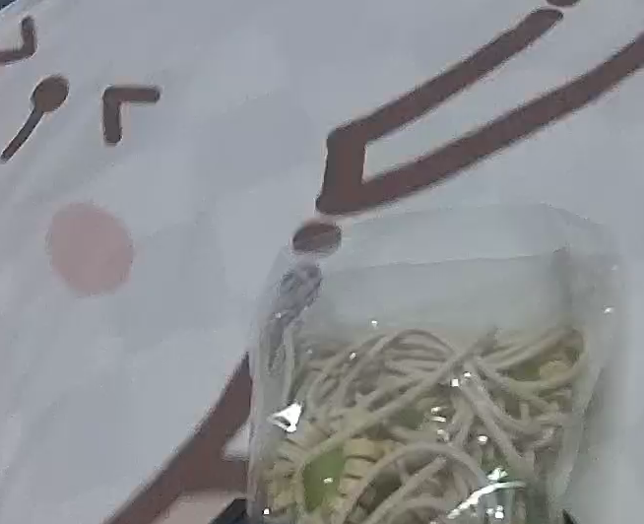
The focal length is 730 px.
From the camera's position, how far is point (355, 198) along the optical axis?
215 millimetres

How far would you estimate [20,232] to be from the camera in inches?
10.01

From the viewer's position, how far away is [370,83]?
0.236 metres

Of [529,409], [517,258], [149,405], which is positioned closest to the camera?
[529,409]

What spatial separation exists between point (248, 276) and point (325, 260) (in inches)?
0.94

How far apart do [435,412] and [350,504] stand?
0.88 inches

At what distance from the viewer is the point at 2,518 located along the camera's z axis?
0.200 m

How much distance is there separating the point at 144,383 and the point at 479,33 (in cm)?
15.4

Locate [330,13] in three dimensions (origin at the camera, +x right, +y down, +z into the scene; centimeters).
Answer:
(0.2, -9.0, 25.6)

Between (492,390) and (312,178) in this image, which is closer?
(492,390)

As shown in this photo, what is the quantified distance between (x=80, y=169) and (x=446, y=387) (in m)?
0.179

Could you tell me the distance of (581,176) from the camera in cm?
19.3

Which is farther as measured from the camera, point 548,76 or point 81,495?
point 548,76

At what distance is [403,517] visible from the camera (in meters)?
0.117

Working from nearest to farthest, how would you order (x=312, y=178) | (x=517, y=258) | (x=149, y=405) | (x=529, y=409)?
(x=529, y=409) → (x=517, y=258) → (x=149, y=405) → (x=312, y=178)

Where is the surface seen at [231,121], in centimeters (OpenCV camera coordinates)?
(-3.1, -4.8, 24.6)

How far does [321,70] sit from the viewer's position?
9.66 inches

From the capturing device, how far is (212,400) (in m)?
0.197

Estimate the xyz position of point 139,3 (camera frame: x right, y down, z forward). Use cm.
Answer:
(-7.6, -10.7, 28.3)

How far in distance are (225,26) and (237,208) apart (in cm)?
8.2

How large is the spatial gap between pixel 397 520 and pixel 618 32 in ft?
0.576

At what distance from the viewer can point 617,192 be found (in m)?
0.186

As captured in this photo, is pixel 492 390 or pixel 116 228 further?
pixel 116 228
